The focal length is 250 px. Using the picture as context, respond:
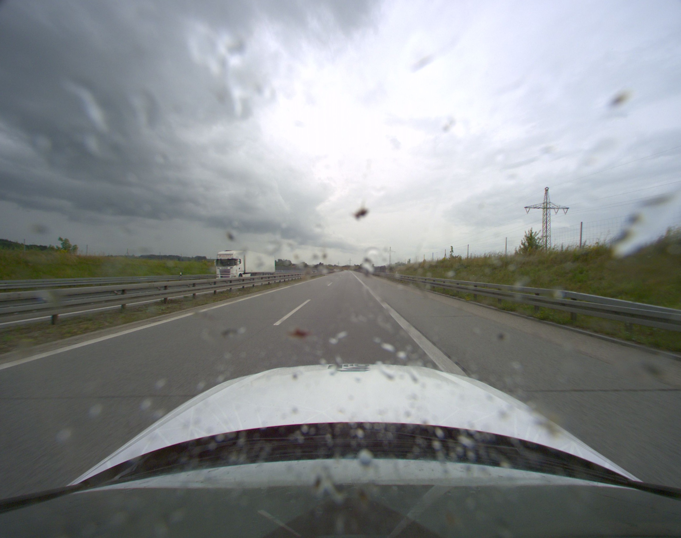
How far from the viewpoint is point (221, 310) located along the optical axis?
9.86 meters

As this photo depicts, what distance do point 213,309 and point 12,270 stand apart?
21.4 metres

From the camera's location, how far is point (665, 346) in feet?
15.5

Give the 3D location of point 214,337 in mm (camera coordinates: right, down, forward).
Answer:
(-2998, 1585, 5834)

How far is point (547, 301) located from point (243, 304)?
36.9ft

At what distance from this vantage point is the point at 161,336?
5922 millimetres

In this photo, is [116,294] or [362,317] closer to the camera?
[362,317]

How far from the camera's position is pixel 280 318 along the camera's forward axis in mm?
8059

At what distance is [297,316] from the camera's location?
8.44 meters

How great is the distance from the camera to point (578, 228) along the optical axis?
11.1 metres

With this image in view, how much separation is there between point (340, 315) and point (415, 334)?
120 inches

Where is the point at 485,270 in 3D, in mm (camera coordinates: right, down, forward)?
(8978, 202, 16285)

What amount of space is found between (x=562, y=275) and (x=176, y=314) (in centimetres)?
1504

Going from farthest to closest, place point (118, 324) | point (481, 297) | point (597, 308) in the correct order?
point (481, 297) > point (118, 324) > point (597, 308)

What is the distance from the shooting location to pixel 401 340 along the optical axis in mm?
5477

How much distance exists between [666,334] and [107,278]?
1329 inches

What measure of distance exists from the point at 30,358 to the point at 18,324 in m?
3.49

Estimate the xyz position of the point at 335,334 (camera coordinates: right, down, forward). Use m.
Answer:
(-0.24, 1.54, 5.96)

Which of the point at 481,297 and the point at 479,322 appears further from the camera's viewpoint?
the point at 481,297

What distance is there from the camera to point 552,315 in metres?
7.22

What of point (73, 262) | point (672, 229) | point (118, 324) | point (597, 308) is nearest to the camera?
point (597, 308)

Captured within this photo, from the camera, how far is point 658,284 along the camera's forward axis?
679 centimetres

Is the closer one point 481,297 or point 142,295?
point 142,295
